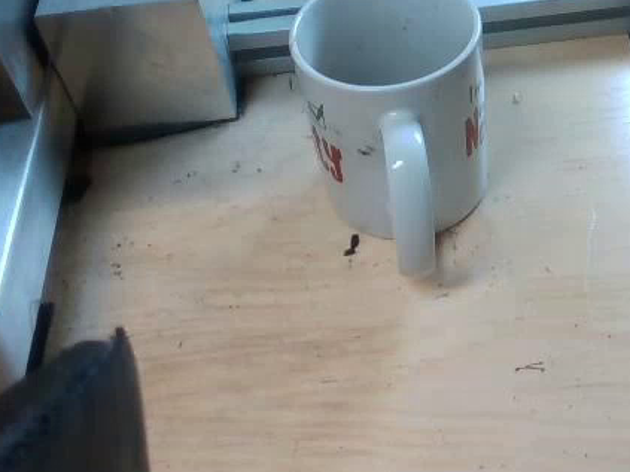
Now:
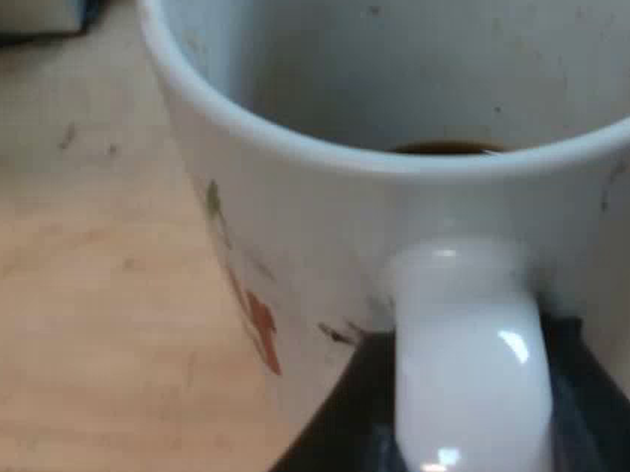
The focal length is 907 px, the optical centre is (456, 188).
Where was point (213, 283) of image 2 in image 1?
[315, 223]
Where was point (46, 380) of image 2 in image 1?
[243, 267]
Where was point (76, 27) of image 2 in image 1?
[234, 116]
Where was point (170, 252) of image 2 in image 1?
[293, 212]
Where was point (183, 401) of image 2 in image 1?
[307, 270]
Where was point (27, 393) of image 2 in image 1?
[236, 272]
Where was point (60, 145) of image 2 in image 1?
[233, 171]
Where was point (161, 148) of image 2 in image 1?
[282, 168]
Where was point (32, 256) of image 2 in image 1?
[228, 219]
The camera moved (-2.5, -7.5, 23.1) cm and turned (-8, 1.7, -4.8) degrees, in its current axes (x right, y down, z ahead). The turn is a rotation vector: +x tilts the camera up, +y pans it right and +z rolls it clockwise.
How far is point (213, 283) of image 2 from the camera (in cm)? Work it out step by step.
In image 1: (315, 223)
Lens distortion: small
With the camera's turn undone = (315, 223) rotated by (8, -1.7, 4.8) degrees = (289, 83)
Shift in y = 83 - 283 = -200 px
Pixels from centre = 83 - 188 = -105 px
Depth = (focal length × move down - pixels from centre × move ahead) / shift = (907 × (-7.5) - (-105) × 23.1) / (-200) = (-6802.5 - (-2425.5)) / (-200) = -4377 / (-200) = 21.9 cm
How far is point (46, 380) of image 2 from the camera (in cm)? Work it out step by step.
In image 1: (243, 267)
Lens distortion: small
With the camera's turn undone = (243, 267) rotated by (8, -1.7, 4.8) degrees = (214, 121)
Shift in y = 121 - 380 = -259 px
Pixels from centre = 121 - 188 = -67 px
Depth = (focal length × move down - pixels from centre × move ahead) / shift = (907 × (-7.5) - (-67) × 23.1) / (-259) = (-6802.5 - (-1547.7)) / (-259) = -5254.8 / (-259) = 20.3 cm
